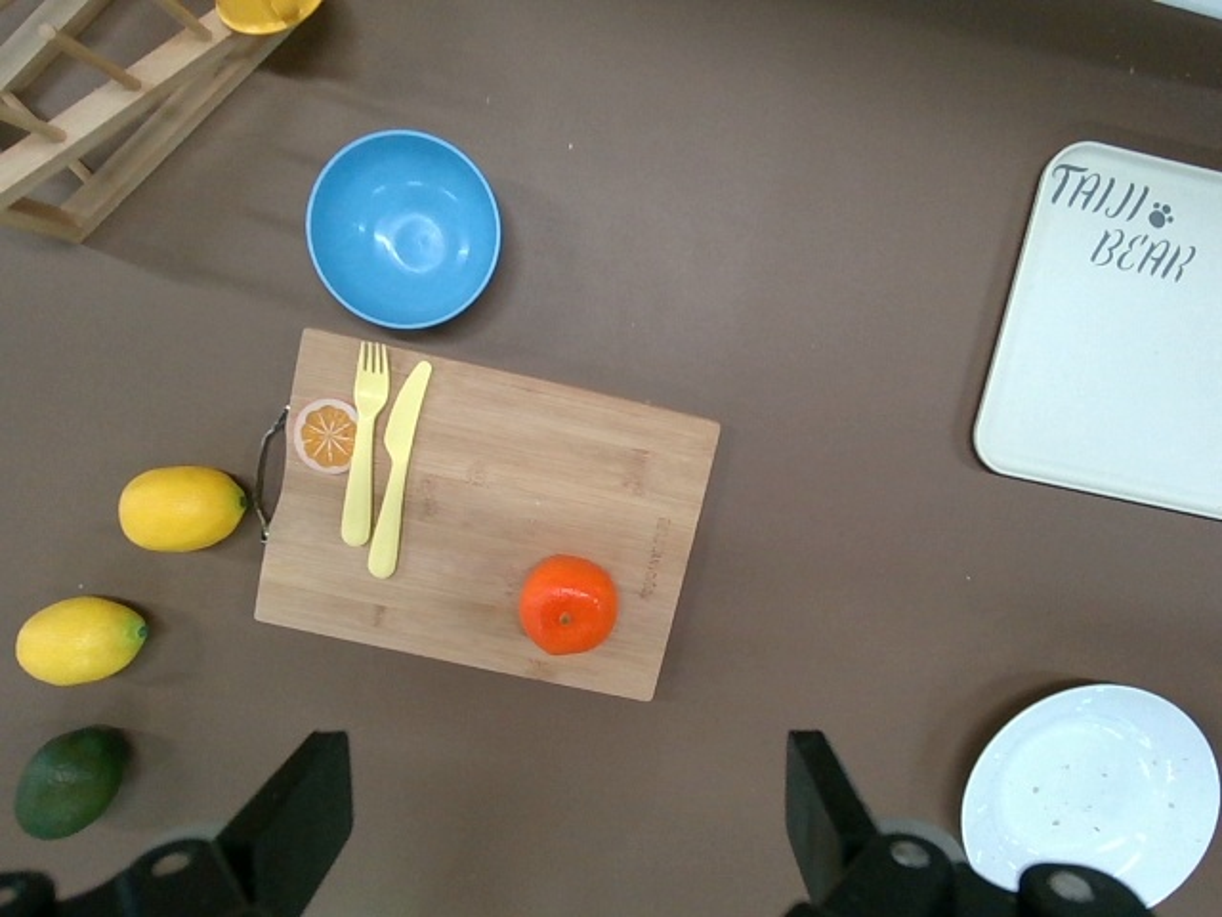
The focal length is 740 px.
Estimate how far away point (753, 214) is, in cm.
57.3
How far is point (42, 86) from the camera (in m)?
0.533
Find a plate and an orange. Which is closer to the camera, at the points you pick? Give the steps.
Plate: at (1089, 791), depth ≈ 64.7 cm
Orange: at (566, 606), depth ≈ 53.9 cm
Comparison: 53.9 < 64.7
Closer to the camera: orange
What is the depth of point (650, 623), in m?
0.603
